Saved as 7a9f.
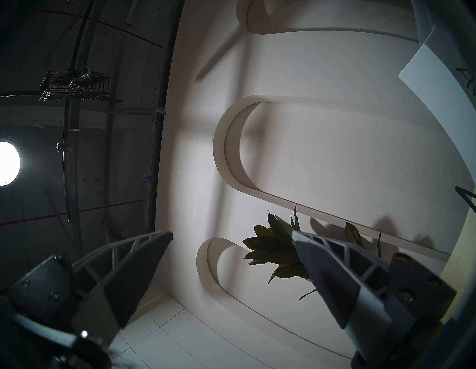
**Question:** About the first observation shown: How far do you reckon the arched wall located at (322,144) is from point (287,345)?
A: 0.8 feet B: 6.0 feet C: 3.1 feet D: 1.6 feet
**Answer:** B

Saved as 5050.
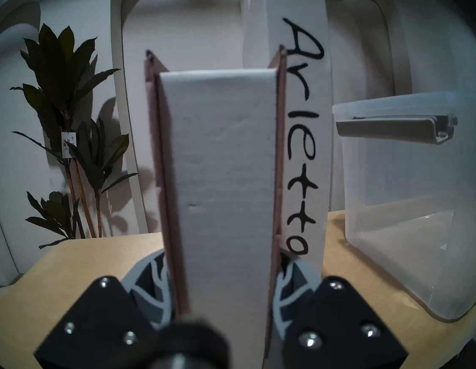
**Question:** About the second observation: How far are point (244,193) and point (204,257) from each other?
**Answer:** 0.1 feet

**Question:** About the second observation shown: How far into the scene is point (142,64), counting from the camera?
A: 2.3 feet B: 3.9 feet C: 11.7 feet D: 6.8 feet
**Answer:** B

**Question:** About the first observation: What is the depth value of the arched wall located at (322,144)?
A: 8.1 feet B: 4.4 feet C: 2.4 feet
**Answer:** B

